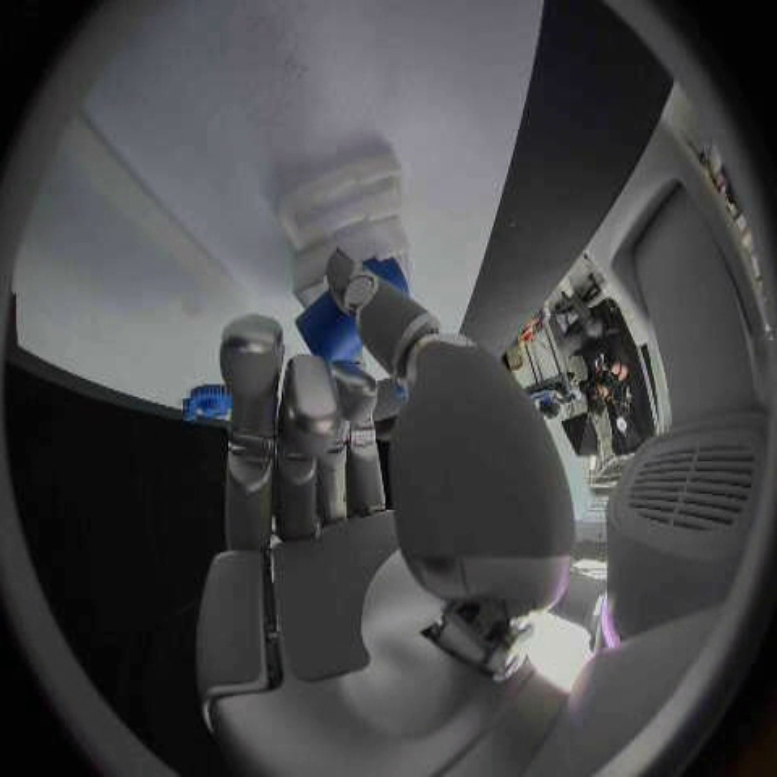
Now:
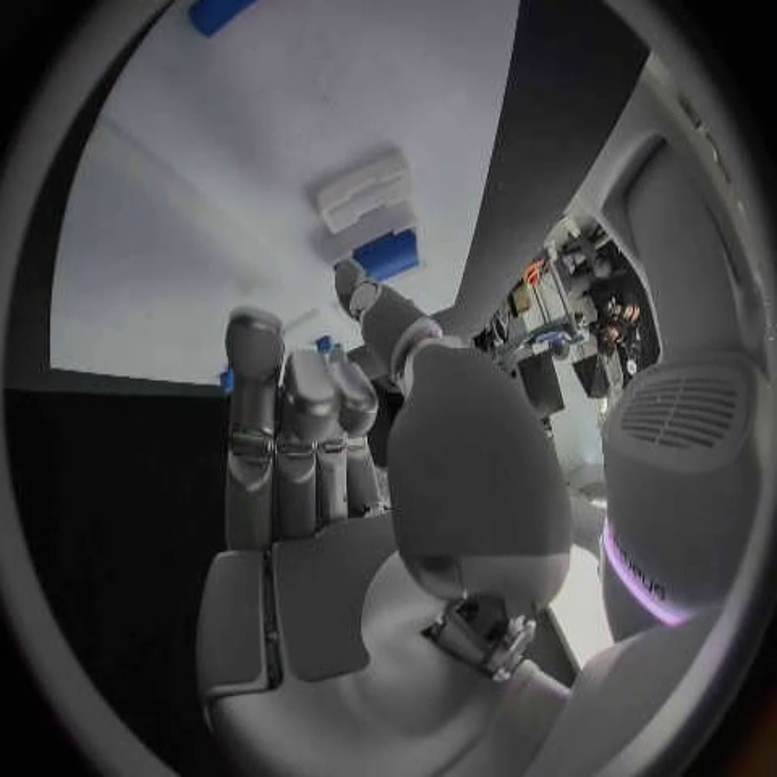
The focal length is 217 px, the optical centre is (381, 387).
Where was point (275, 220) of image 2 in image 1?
[231, 227]
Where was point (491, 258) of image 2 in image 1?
[492, 309]
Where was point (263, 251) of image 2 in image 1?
[218, 265]
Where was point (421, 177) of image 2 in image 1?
[418, 193]
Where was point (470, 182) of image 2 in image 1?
[477, 210]
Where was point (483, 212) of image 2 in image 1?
[488, 253]
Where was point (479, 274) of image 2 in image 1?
[478, 327]
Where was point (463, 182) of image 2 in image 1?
[470, 209]
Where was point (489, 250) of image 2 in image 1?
[491, 300]
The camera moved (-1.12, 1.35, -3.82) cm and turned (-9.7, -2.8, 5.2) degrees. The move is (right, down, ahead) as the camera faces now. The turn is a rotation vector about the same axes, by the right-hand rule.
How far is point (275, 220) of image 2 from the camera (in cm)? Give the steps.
Match in image 1: (231, 227)
Lens distortion: too large to triangulate
Estimated depth: about 11.5 cm
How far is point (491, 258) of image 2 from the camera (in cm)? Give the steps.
Match in image 1: (492, 309)
Lens distortion: too large to triangulate
Estimated depth: about 25.9 cm
